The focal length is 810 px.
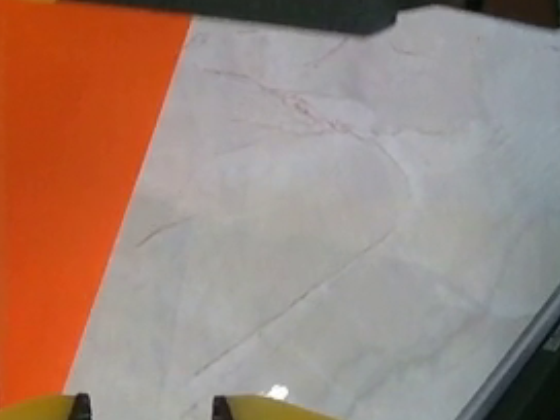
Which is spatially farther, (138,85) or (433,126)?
(433,126)

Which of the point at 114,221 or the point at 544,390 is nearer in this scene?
the point at 114,221

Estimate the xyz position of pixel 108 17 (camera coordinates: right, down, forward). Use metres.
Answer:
(-0.034, -0.038, 0.154)

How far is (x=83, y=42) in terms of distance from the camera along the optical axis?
0.150m

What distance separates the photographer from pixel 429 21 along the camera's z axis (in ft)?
0.912

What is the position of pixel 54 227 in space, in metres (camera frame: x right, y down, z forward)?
(-0.043, 0.004, 0.151)

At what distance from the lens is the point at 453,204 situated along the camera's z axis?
31.1 cm

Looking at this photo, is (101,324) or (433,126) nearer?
(101,324)

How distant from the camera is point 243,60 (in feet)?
0.641

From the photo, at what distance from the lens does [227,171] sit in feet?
0.642

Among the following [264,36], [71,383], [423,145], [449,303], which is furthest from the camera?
[449,303]

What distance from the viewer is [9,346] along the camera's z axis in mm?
145

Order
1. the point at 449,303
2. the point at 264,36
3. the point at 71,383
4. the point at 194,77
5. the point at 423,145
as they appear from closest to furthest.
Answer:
the point at 71,383, the point at 194,77, the point at 264,36, the point at 423,145, the point at 449,303

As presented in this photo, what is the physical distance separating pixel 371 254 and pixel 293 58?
0.075 m

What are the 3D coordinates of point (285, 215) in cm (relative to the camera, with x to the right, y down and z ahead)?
(0.1, 0.1, 21.8)

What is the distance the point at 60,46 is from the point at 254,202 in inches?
2.96

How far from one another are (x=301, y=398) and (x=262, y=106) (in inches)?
3.35

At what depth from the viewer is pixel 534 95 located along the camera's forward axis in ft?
1.218

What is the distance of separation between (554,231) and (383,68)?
0.195 m

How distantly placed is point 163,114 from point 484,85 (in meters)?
0.185

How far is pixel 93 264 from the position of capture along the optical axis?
16.1cm

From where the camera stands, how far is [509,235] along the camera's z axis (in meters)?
0.363

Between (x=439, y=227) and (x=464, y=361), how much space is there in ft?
0.205
